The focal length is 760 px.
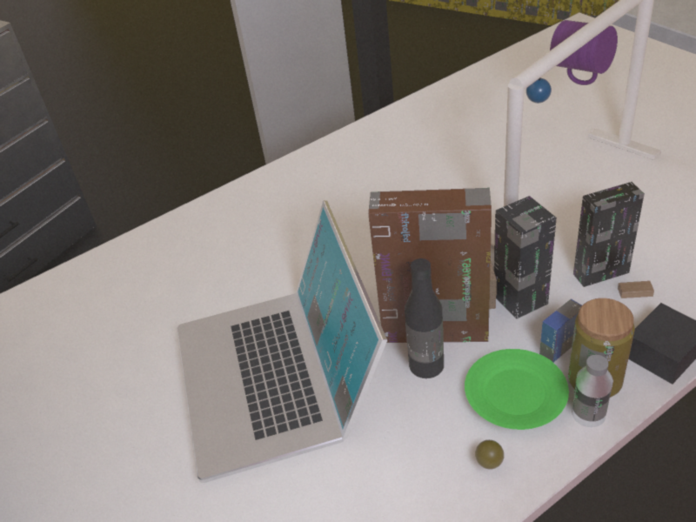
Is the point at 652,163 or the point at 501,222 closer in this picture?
the point at 501,222

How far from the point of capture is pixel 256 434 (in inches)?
47.44

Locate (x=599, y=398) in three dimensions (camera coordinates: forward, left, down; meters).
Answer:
(1.115, -0.371, 0.202)

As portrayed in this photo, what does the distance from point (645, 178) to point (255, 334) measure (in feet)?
2.90

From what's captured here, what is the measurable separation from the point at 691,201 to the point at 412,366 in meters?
0.71

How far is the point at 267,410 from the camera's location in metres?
1.24

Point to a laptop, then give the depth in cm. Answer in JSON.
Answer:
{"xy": [282, 365], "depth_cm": 130.6}

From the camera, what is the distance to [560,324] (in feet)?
3.99

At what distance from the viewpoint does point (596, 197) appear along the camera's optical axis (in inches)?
50.40

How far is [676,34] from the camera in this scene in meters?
2.14

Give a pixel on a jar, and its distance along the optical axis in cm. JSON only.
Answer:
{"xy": [603, 338], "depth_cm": 110.7}

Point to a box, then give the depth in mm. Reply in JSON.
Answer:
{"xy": [558, 331], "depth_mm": 1217}

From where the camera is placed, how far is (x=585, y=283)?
137.9cm

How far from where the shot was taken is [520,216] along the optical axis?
4.070 ft

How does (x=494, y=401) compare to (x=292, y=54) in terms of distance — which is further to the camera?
(x=292, y=54)

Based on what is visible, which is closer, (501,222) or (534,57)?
(501,222)

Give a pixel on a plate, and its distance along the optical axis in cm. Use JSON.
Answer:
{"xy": [516, 389], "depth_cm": 122.7}

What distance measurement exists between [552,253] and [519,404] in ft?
0.86

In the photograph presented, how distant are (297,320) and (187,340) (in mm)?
202

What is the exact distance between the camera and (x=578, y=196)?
5.192 feet

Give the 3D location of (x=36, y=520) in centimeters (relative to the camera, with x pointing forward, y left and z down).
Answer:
(114.7, 47.1, 39.4)
